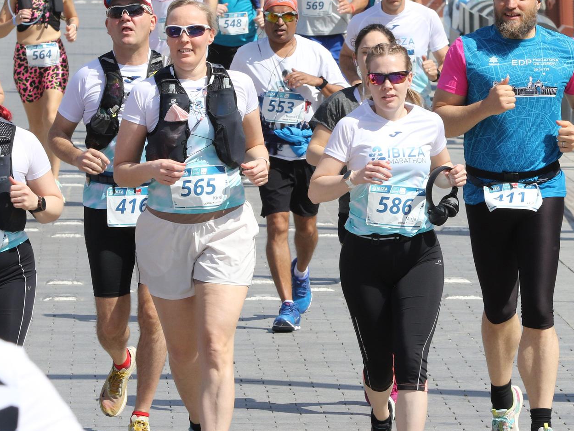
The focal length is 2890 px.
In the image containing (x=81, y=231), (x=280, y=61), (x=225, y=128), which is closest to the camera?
(x=225, y=128)

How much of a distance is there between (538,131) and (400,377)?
1328 mm

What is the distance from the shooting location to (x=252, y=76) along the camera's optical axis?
51.1ft

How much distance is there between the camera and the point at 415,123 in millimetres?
10976

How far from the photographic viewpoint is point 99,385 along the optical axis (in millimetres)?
13577

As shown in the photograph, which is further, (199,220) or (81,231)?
(81,231)

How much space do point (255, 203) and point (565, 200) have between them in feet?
7.95

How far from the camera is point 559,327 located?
15473 mm

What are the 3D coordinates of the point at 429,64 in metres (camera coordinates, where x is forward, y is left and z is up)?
(17.44, -0.86, 0.91)

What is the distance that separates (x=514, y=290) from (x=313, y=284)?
256 inches

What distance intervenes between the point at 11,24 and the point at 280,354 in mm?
6648

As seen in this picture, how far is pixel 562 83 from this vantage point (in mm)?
11417

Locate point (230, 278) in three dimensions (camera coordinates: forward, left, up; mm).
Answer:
(10554, 208, -228)

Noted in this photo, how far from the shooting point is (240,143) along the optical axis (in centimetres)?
1066

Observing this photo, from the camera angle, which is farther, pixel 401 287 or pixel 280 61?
pixel 280 61

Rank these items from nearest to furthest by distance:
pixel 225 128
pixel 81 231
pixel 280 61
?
pixel 225 128, pixel 280 61, pixel 81 231

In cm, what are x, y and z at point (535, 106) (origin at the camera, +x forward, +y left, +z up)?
(1128, -97, 42)

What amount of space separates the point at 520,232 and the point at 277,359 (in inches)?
137

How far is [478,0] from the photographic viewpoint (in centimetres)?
3351

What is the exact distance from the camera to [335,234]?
68.1 feet

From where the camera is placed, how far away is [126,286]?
1203cm

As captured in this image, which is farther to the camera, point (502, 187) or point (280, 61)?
point (280, 61)

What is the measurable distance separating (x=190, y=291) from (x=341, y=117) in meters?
2.18
